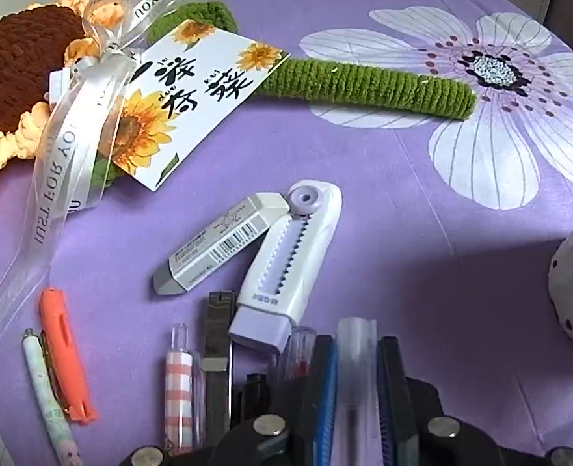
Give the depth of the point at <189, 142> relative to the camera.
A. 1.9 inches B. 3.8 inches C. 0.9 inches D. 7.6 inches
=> D
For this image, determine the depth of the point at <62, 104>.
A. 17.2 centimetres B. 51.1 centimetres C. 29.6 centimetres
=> A
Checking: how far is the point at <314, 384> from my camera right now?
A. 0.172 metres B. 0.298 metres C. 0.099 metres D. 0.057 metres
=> C
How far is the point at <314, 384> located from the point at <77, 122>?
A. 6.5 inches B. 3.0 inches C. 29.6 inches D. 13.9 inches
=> A
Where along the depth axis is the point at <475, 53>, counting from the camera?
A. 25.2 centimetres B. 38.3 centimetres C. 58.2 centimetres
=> A
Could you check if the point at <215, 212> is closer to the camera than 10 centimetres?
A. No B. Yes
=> A
